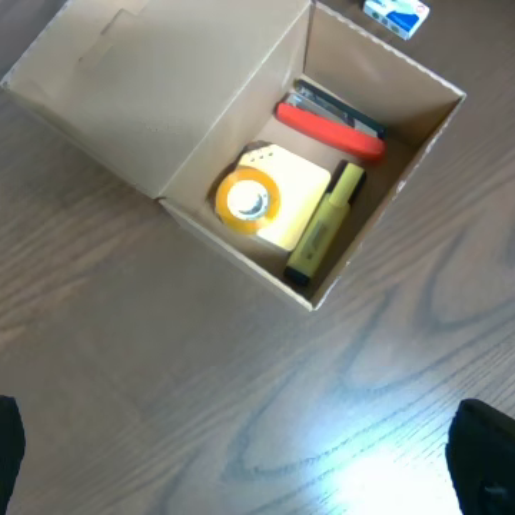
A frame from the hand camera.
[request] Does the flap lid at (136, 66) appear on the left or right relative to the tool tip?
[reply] left
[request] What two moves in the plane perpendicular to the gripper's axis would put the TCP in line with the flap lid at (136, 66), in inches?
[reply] 2.9 inches left, 1.9 inches up
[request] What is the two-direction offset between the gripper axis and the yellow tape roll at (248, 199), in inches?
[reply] 0.6 inches right, 2.3 inches down
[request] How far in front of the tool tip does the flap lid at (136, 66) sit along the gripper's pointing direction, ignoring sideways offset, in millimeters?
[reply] ~313 millimeters
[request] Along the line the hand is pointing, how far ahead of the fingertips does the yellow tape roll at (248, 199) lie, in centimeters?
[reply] ~31.2 centimeters
